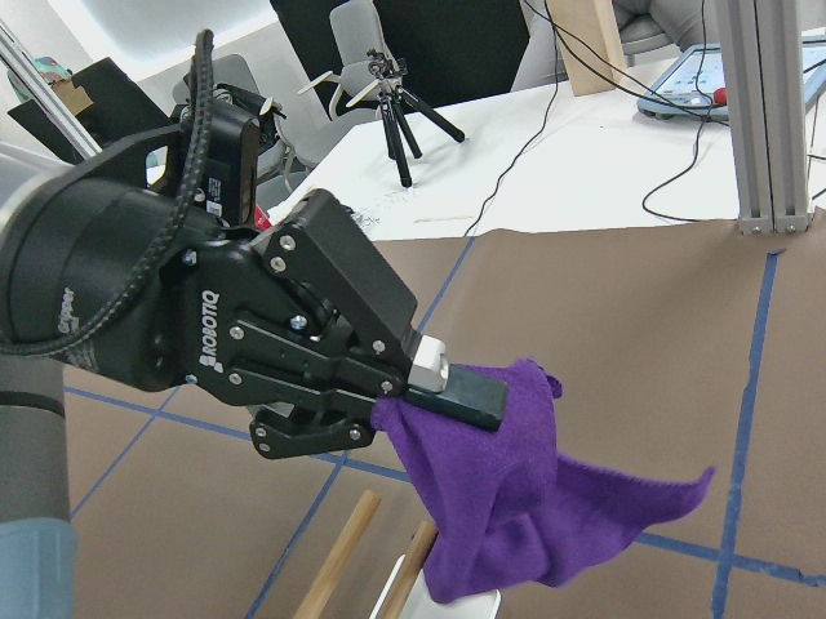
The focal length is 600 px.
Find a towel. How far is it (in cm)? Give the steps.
Position in the image: (516, 495)
Endpoints: (516, 361), (585, 570)
Apparent span = sqrt((585 - 516)**2 + (570 - 361)**2) = 220 px
Actual span ~ 8.6 cm
Distance from the camera = focal length * actual span / apparent span = 600 * 8.6 / 220 = 23.5 cm
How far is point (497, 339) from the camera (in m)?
0.73
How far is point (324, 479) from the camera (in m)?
0.69
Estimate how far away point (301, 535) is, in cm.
64.1
